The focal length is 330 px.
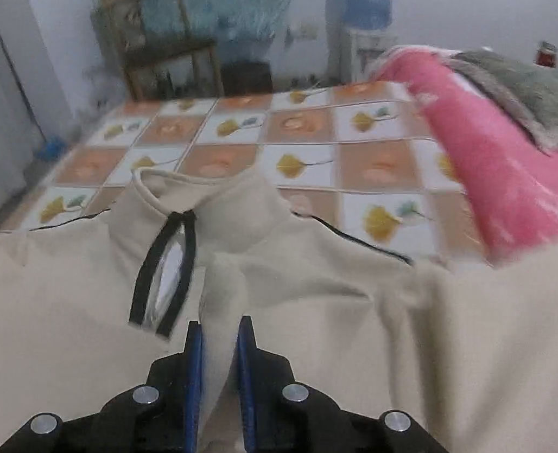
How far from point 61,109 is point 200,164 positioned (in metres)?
1.613

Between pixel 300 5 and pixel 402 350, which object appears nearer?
pixel 402 350

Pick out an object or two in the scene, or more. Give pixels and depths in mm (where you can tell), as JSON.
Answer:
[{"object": "collar", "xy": [199, 201], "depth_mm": 305}, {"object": "beige sleeve", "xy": [221, 282]}, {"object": "pink blanket", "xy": [519, 163]}, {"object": "jacket", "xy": [329, 304]}]

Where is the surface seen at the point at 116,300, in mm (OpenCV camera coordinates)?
(-143, 65, 267)

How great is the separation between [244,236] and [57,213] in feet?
0.885

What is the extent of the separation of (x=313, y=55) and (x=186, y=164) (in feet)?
5.698

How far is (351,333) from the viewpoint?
0.769 ft

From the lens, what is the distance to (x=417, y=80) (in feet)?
1.742

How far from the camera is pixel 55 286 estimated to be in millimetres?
275

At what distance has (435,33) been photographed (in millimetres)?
1540

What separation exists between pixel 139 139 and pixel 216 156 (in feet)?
0.505

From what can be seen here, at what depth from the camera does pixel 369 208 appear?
34.9 cm

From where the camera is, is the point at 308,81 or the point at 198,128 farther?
the point at 308,81

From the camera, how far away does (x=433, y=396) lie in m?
0.186

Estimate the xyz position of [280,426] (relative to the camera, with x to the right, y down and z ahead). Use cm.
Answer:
(0.2, 4.7, 7.0)

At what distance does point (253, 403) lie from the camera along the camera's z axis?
0.249ft

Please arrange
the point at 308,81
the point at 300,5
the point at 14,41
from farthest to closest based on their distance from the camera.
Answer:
the point at 308,81
the point at 300,5
the point at 14,41

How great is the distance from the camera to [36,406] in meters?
0.179
